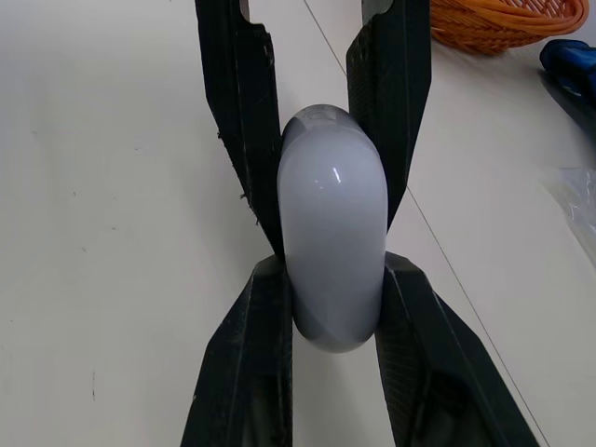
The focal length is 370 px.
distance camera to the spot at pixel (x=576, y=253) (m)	0.30
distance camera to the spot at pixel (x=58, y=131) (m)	0.21
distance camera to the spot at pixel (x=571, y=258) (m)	0.30
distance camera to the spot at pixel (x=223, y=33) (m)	0.07
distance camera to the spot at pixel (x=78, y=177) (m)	0.20
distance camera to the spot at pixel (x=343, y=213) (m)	0.07
